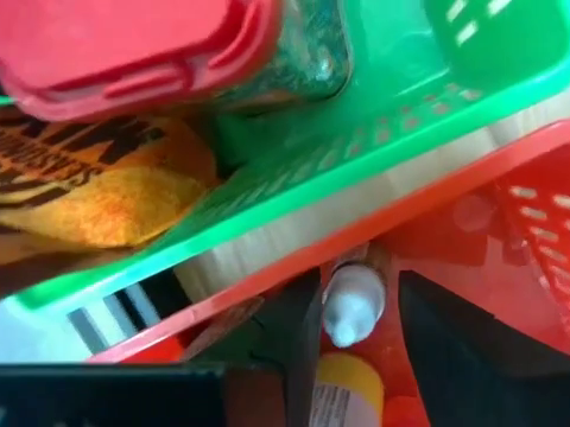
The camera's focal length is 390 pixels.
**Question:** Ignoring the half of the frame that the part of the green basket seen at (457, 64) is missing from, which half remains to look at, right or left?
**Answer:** right

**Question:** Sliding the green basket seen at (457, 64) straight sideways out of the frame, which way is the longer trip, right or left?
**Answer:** left

